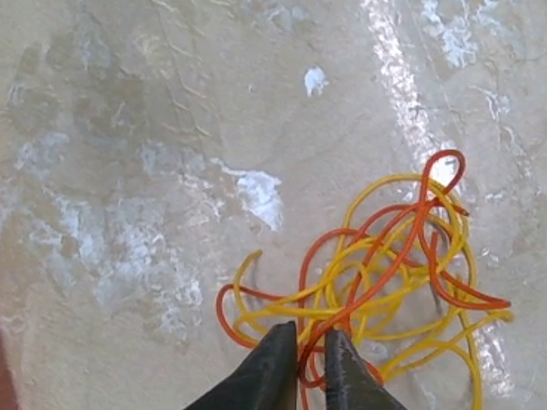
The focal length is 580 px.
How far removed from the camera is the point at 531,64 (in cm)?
21.5

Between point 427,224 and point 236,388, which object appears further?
point 427,224

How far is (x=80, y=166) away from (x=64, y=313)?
0.180ft

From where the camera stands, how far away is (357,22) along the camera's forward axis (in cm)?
22.3

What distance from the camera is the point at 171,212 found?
22.2cm

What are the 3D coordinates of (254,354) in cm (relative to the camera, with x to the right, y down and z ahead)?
(-0.4, 3.2, 12.2)

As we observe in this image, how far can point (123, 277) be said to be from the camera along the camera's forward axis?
22.1 cm

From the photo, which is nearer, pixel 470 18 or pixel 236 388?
pixel 236 388

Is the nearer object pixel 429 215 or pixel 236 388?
pixel 236 388

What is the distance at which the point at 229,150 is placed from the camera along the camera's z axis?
0.728 ft

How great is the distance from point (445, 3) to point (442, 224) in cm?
8.5

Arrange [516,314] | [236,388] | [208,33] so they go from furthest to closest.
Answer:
[208,33] > [516,314] > [236,388]

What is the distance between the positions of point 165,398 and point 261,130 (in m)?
0.11

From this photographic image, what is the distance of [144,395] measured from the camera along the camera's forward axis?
0.708 ft

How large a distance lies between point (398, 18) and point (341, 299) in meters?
0.11

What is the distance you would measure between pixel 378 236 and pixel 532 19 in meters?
0.10

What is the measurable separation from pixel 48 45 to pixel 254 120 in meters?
0.08

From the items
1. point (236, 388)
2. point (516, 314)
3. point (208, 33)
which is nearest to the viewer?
point (236, 388)

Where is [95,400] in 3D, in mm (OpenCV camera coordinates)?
(-65, 73, 217)

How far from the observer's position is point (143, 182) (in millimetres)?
224

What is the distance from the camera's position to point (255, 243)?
218 mm

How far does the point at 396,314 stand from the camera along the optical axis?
0.21 meters

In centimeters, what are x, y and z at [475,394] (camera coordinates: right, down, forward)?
(7.5, 7.1, 20.5)
